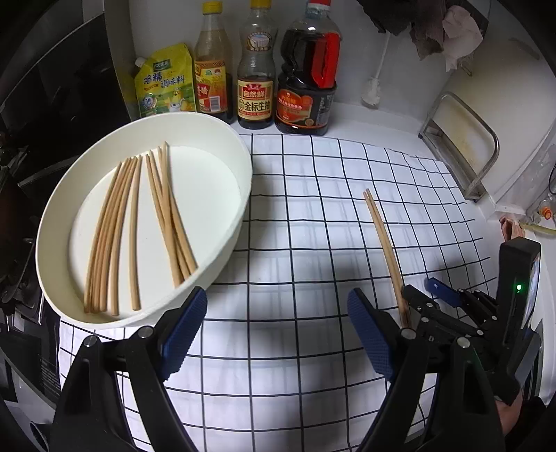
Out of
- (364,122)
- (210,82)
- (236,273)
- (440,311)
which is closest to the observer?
(440,311)

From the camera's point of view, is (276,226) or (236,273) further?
(276,226)

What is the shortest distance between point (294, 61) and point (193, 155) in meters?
0.21

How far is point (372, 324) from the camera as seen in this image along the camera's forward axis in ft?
0.26

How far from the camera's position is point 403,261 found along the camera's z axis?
0.24m

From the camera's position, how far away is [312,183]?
290 mm

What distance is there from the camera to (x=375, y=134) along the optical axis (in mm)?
392

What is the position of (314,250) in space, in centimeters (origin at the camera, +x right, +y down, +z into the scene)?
(4.2, 1.9, 23.9)

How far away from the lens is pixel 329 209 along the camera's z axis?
270 mm

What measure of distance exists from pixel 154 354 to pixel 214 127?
25.1cm

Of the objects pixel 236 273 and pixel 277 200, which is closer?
pixel 236 273

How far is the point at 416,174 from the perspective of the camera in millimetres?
318

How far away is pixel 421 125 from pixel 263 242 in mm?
508

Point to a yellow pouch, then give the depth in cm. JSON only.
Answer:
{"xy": [163, 81], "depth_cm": 28.4}

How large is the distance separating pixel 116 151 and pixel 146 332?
311 mm

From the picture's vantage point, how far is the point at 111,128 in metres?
0.29

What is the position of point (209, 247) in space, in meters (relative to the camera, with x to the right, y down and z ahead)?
(-0.068, 0.014, 0.206)

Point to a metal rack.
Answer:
(462,138)

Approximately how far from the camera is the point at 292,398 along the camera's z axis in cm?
15.6

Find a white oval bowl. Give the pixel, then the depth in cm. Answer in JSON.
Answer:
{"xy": [240, 208], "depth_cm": 16.3}
